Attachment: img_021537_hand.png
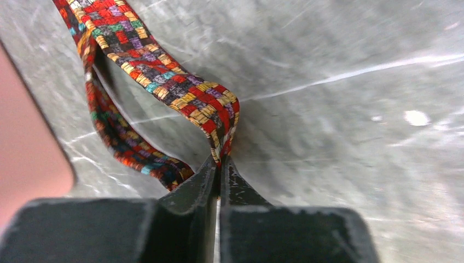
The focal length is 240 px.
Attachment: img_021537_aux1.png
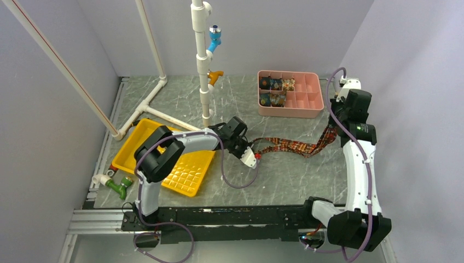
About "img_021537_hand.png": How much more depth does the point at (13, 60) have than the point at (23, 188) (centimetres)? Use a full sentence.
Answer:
The additional distance from the camera to the point at (13, 60), beyond the point at (23, 188), is 4 centimetres.
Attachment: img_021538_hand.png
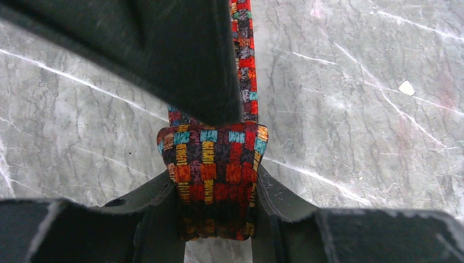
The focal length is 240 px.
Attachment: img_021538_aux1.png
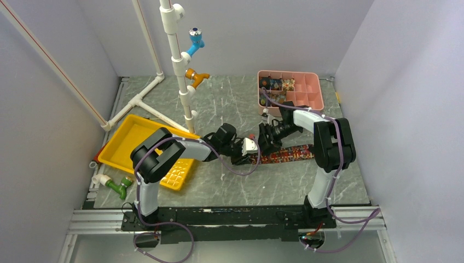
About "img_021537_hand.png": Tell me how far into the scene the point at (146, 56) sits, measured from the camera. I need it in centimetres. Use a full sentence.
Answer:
The point at (146, 56) sits 16 centimetres from the camera.
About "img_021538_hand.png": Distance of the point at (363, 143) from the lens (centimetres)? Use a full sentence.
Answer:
The point at (363, 143) appears at a camera distance of 15 centimetres.
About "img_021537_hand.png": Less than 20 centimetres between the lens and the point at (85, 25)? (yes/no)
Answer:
Yes
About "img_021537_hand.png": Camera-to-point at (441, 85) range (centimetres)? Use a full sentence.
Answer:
The photo places the point at (441, 85) at a depth of 10 centimetres.
